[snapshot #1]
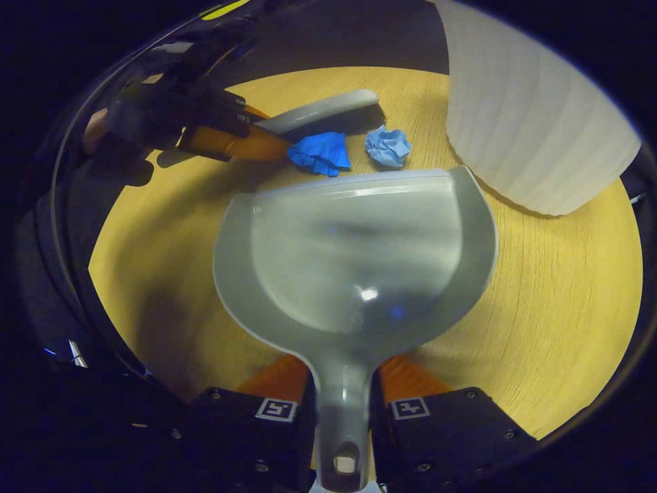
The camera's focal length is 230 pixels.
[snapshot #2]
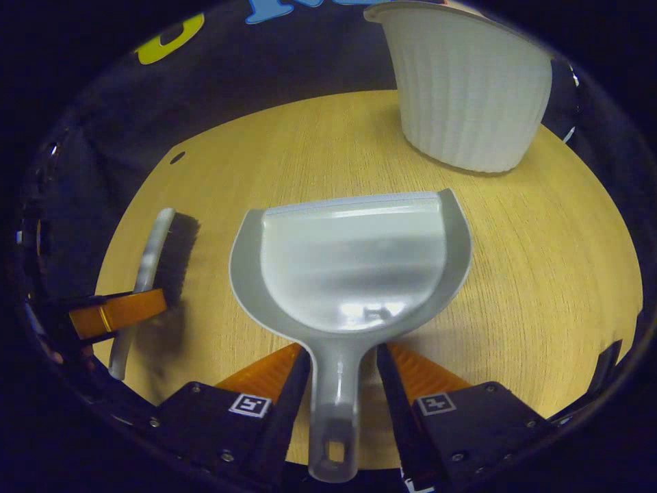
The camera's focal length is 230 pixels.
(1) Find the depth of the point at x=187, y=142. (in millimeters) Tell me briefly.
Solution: Around 529 mm.
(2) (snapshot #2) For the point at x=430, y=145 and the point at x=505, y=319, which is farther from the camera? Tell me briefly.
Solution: The point at x=430, y=145, by depth.
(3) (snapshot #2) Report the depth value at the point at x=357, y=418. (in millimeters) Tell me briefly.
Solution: 94 mm.
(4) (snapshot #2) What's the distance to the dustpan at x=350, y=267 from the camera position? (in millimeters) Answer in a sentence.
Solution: The camera is 187 mm from the dustpan at x=350, y=267.
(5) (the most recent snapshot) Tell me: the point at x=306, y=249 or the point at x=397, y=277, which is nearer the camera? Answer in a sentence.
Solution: The point at x=397, y=277 is nearer the lens.
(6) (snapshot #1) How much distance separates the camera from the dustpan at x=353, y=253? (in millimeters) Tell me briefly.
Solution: Somewhere near 164 mm.
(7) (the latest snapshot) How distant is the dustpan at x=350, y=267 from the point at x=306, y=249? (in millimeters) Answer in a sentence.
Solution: That's roughly 47 mm.
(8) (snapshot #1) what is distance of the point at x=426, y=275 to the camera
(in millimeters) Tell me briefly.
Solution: Around 144 mm.
